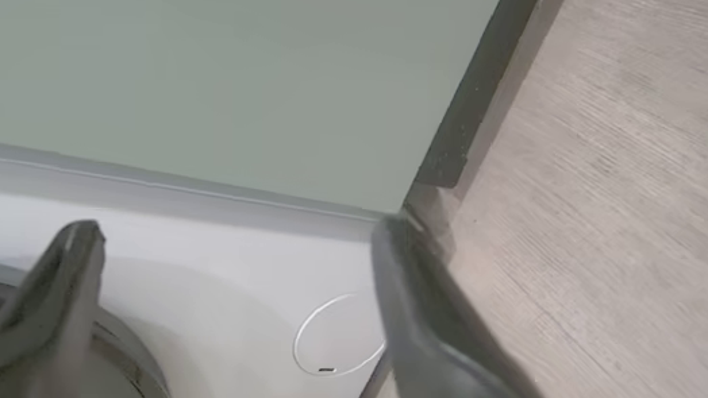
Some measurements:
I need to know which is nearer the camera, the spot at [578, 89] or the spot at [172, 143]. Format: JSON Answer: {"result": "spot at [172, 143]"}
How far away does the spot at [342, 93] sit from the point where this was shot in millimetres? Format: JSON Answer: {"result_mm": 595}
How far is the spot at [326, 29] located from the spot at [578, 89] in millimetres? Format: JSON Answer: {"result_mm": 248}
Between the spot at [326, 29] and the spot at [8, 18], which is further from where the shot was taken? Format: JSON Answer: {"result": "spot at [326, 29]"}
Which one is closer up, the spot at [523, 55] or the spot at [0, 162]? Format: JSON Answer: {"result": "spot at [0, 162]"}
